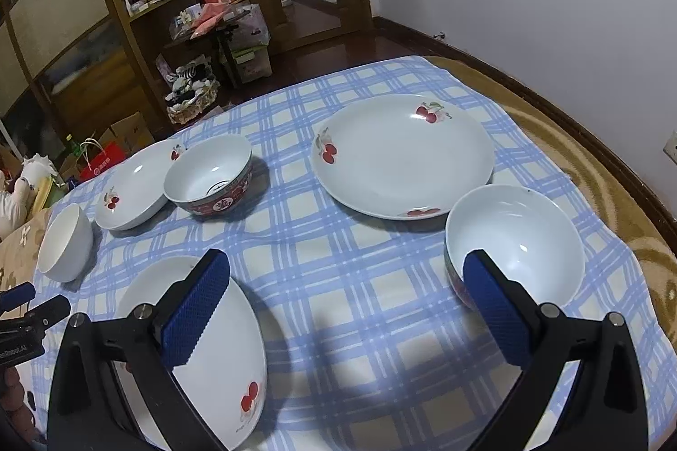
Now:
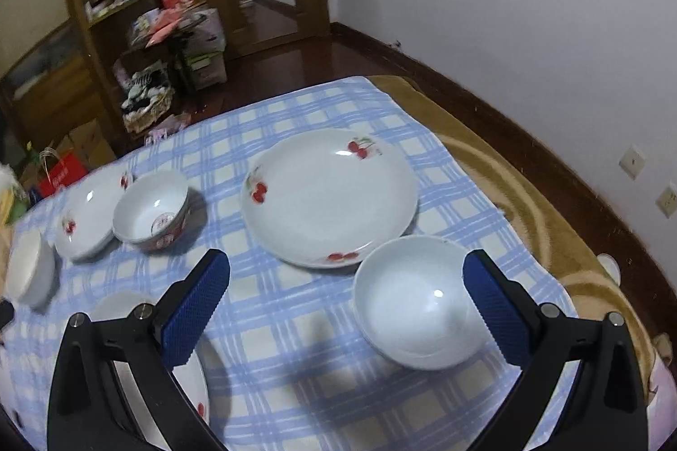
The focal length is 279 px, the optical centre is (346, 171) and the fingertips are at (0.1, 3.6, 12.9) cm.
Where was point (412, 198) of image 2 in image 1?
[488, 157]
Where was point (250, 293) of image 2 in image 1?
[321, 253]
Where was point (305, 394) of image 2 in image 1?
[382, 366]
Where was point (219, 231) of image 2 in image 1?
[284, 194]
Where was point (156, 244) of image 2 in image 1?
[213, 207]
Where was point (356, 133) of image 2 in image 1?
[424, 99]
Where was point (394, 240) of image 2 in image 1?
[481, 188]
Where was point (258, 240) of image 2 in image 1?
[332, 197]
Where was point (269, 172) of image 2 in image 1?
[337, 134]
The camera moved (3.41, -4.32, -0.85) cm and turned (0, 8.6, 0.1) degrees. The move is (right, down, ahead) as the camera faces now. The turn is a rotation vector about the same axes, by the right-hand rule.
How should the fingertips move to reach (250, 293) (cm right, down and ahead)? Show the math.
Match in image 1: (321, 253)
Lens distortion: too large to triangulate
Depth ≈ 22.5 cm
Right of the camera ≈ -8.8 cm
Down from the camera ≈ 11.1 cm
Offset = (right, down, depth) - fingertips = (-8.8, 11.1, 22.5) - (0.1, 3.6, 12.9) = (-8.9, 7.5, 9.6) cm
Between the fingers? no
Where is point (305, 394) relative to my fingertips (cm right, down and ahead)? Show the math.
Match in image 1: (382, 366)
Lens distortion: too large to triangulate
Depth ≈ 16.6 cm
Right of the camera ≈ -3.3 cm
Down from the camera ≈ 17.7 cm
Offset = (right, down, depth) - fingertips = (-3.3, 17.7, 16.6) - (0.1, 3.6, 12.9) = (-3.4, 14.1, 3.7) cm
Between the fingers? no
